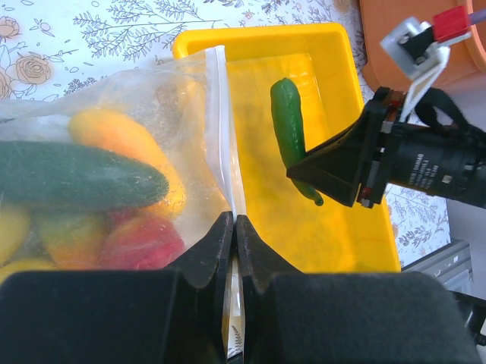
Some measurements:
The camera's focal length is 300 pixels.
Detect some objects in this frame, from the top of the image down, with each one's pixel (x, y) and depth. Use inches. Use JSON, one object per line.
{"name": "green cucumber", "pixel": [285, 96], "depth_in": 12.3}
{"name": "yellow plastic tray", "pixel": [332, 236], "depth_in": 17.7}

